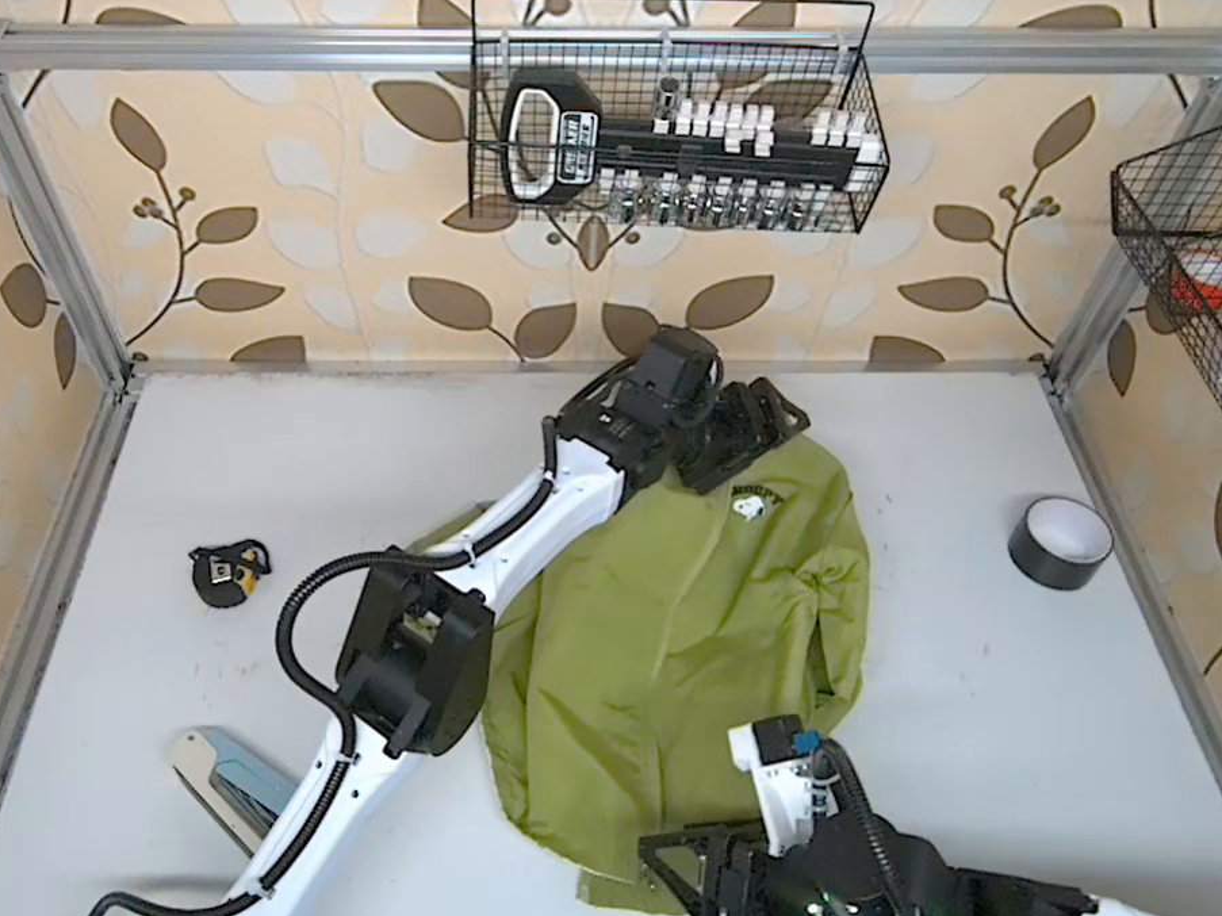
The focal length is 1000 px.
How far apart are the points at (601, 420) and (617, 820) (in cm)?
33.9
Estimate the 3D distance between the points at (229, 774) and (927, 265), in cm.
91.8
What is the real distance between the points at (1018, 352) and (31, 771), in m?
1.209
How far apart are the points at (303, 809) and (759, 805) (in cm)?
31.3
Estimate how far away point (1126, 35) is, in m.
0.936
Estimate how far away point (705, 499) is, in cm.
97.7
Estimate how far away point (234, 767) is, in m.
0.877
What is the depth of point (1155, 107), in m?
0.998
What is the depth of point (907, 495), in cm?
111.0
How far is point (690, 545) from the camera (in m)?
0.951
